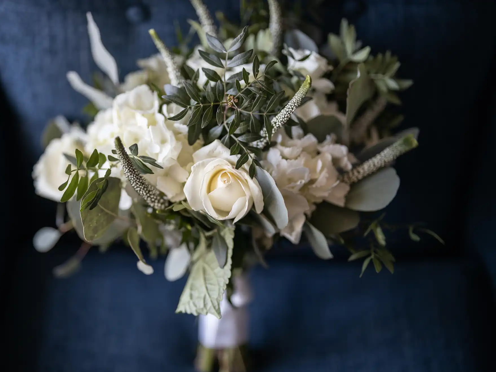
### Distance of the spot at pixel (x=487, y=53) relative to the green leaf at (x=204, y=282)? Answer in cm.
36.6 cm

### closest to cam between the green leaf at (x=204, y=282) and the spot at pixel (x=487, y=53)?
The green leaf at (x=204, y=282)

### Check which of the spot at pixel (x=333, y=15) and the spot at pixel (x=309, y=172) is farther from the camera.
The spot at pixel (x=333, y=15)

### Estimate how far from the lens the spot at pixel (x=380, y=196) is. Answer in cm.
43.5 cm

